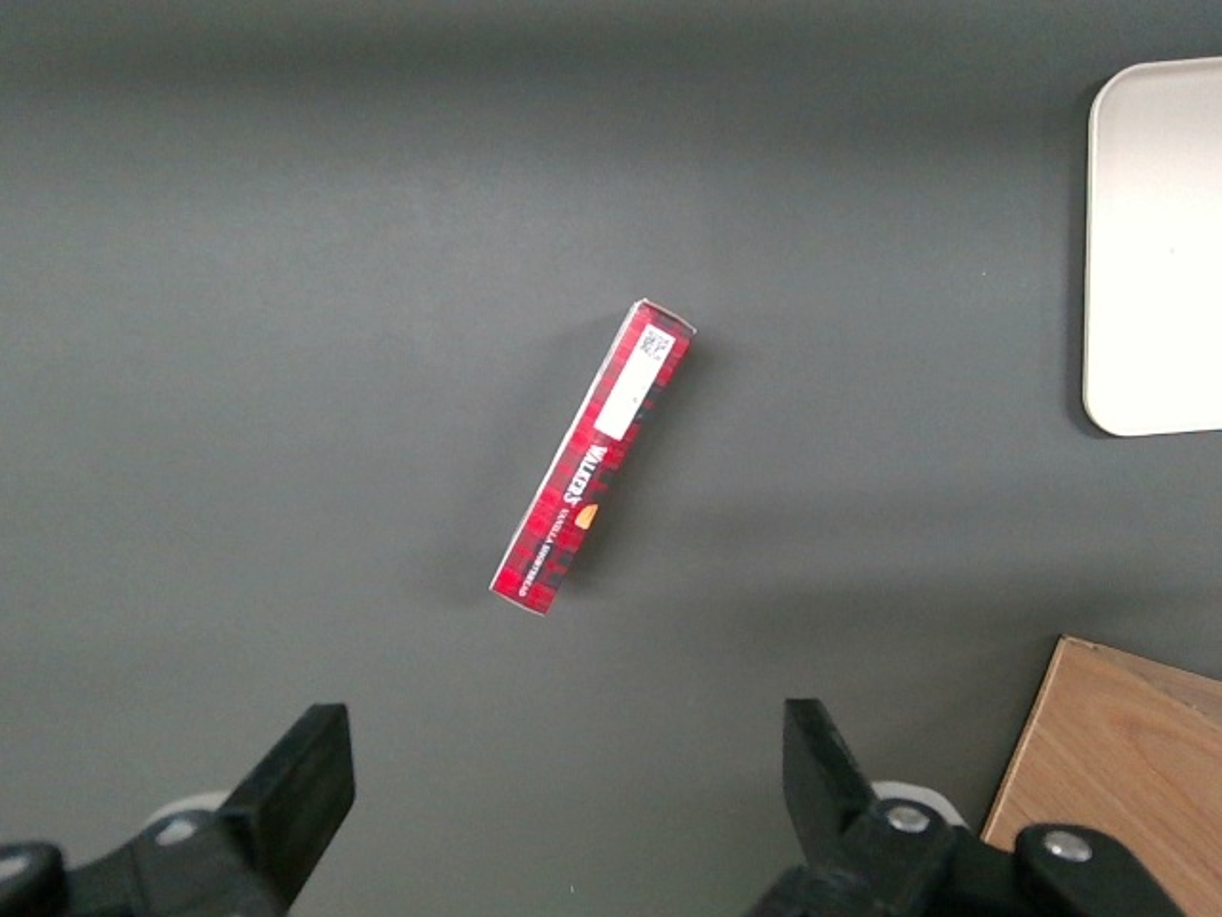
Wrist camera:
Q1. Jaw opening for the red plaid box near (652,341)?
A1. approximately 40 millimetres

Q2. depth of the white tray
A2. approximately 555 millimetres

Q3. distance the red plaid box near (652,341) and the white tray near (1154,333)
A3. approximately 395 millimetres

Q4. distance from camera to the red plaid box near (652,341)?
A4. approximately 463 millimetres

